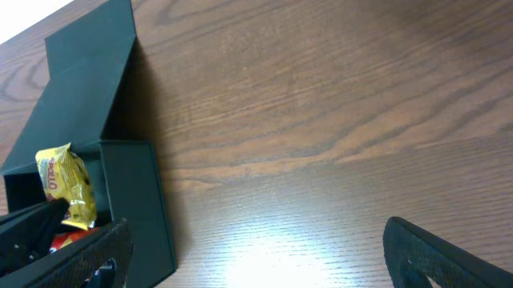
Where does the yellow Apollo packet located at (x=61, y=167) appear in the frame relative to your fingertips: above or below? above
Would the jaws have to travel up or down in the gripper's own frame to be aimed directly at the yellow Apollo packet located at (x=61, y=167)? down
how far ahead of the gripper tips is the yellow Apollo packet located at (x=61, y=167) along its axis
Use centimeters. 19.0
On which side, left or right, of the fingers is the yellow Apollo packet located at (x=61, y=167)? left
